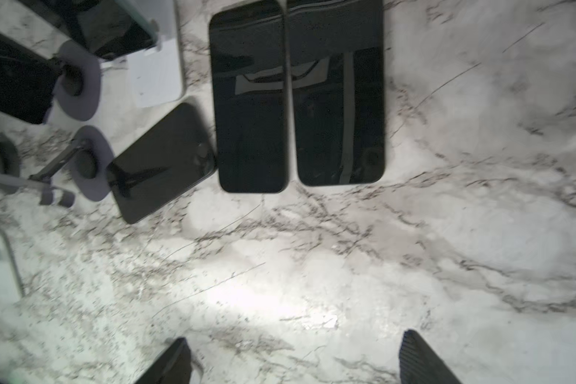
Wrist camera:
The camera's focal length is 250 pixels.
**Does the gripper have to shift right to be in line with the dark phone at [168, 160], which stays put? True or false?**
false

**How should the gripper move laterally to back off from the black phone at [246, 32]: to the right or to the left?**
right

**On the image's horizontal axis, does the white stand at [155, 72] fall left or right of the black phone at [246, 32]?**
left

